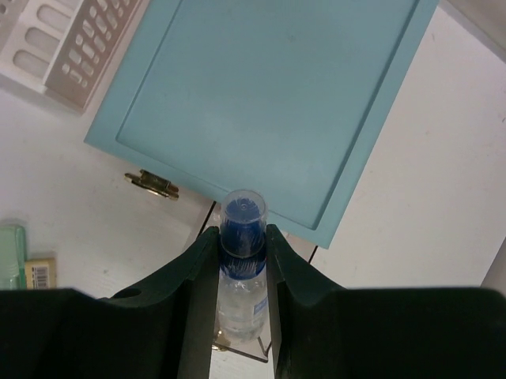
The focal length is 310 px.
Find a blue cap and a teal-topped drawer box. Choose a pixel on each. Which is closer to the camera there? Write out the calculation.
Blue cap: pixel (243, 217), depth: about 12.8 cm
Teal-topped drawer box: pixel (261, 95), depth: about 19.2 cm
Depths: 12.8 < 19.2
Closer to the camera: blue cap
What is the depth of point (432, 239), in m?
0.40
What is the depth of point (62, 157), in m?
0.30
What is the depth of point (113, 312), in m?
0.04
